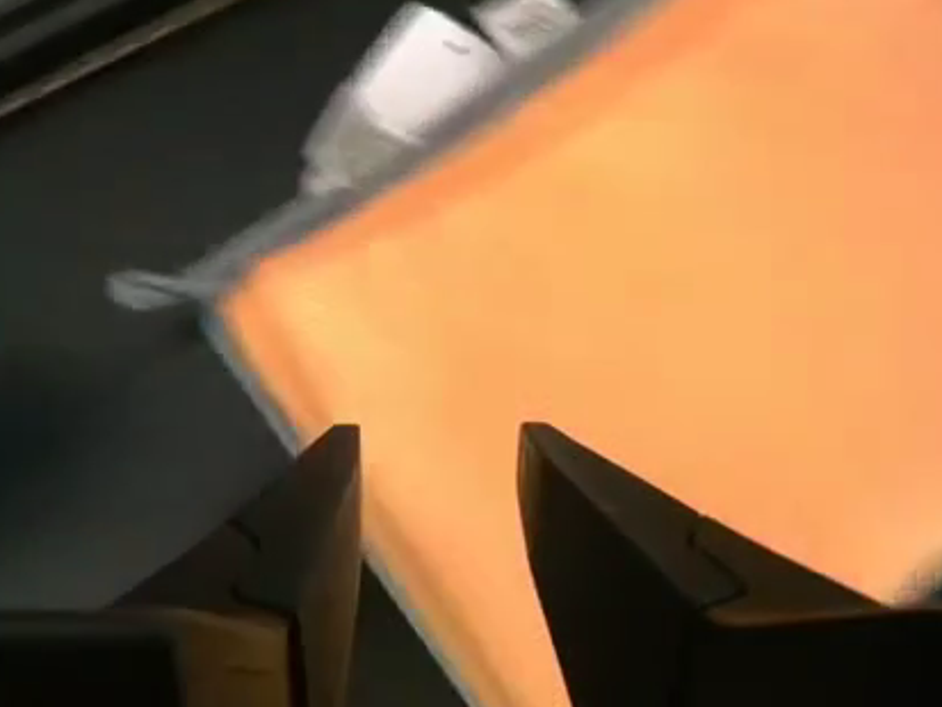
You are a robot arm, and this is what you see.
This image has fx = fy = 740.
distance from fingertips to the orange towel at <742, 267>: 0.108 meters
the small white tag at <530, 17> target offset from the fingertips: right 0.037 meters, up 0.070 meters and forward 0.152 meters
